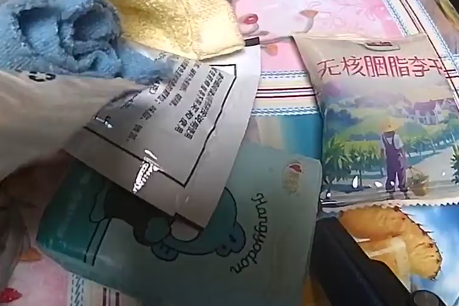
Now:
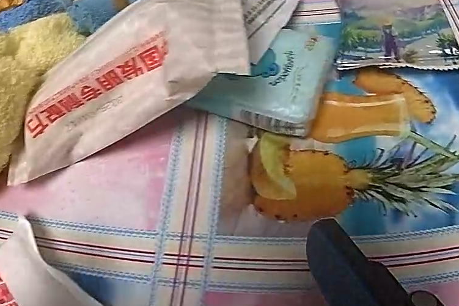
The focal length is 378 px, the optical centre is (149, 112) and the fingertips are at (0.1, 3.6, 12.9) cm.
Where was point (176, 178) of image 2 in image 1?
out of view
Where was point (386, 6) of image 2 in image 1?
[388, 100]
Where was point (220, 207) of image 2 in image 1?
out of view
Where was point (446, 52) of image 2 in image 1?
out of view
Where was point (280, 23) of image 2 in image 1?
[238, 130]
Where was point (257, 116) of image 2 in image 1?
out of view
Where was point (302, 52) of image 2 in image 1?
[279, 197]
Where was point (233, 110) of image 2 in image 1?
out of view
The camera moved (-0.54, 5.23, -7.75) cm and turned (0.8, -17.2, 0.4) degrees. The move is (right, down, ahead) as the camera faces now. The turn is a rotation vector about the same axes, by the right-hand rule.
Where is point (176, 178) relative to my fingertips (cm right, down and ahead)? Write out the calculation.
Same point in image 1: out of view, so can't triangulate
Depth by eye ≈ 16.1 cm
Right of the camera = (x − centre x) × depth / focal length = (176 − 149) × 16.1 / 378 = 1.2 cm
Down from the camera = (y − centre y) × depth / focal length = (178 − 112) × 16.1 / 378 = 2.8 cm
Offset = (right, down, depth) − fingertips = (1.2, 2.8, 16.1) − (0.1, 3.6, 12.9) = (1.1, -0.8, 3.2) cm
Between the fingers? no
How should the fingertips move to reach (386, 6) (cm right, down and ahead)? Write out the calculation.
Same point in image 1: (388, 100)
Lens distortion: significant, but it mostly cancels in the depth
With the camera's turn undone = (388, 100) rotated by (-0.8, 17.2, -0.4) degrees = (591, 100)
Disparity in x = 591 − 386 = 205 px
Pixels from centre = 591 − 149 = 442 px
Depth = (focal length × move right − pixels from centre × move ahead) / disparity = (378 × (-0.54) − 442 × (-7.75)) / 205 = (-204.12 − (-3425.5)) / 205 = 3221.38 / 205 = 15.7 cm
Right of the camera ≈ 11.9 cm
Down from the camera ≈ -5.4 cm
Offset = (right, down, depth) − fingertips = (11.9, -5.4, 15.7) − (0.1, 3.6, 12.9) = (11.8, -9.0, 2.8) cm
Between the fingers? no
